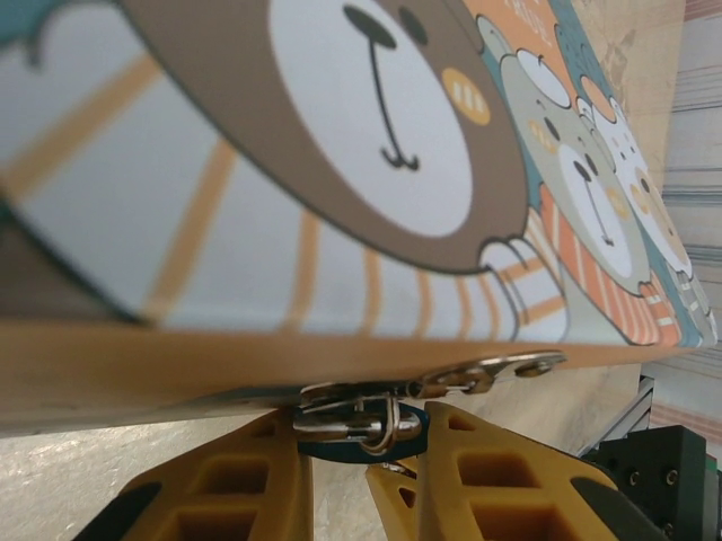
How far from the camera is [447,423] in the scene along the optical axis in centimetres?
8.2

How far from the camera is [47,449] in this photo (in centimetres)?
12.5

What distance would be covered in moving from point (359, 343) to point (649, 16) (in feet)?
1.693

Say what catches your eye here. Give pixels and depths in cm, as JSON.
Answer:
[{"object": "tiny blue padlock", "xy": [351, 449], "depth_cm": 7.9}]

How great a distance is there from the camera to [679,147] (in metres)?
0.552

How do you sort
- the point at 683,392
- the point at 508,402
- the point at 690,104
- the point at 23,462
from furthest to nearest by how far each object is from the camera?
1. the point at 683,392
2. the point at 690,104
3. the point at 508,402
4. the point at 23,462

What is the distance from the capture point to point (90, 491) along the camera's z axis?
0.441ft

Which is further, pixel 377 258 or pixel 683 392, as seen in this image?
pixel 683 392

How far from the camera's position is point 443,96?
6.1 cm

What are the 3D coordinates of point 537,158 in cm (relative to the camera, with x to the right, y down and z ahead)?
(3.1, -1.9, 7.5)

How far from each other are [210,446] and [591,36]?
15.24 inches

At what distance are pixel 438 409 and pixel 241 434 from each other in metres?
0.038

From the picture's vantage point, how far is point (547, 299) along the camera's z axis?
0.061m

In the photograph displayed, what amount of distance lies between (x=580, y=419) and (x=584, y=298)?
42.3cm

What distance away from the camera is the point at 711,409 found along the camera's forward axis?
1.842 ft

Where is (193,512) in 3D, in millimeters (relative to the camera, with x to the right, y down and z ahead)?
(-22, 33, 58)

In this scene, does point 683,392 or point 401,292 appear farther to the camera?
point 683,392

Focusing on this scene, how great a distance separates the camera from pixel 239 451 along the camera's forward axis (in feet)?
0.239
